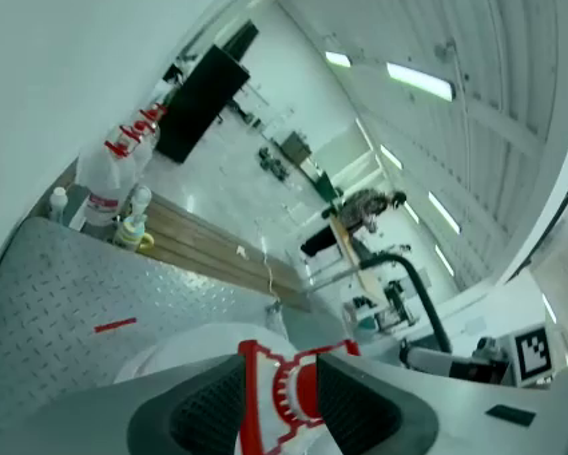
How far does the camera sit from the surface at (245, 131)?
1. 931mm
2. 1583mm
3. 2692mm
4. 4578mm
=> 4
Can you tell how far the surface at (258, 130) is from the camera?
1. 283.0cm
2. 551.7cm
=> 2
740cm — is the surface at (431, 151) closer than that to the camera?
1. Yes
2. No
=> 1
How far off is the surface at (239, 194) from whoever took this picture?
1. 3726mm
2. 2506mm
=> 2
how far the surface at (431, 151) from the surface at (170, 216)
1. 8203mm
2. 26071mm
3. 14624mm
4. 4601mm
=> 4
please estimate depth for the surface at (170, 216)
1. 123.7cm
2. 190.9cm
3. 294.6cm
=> 1
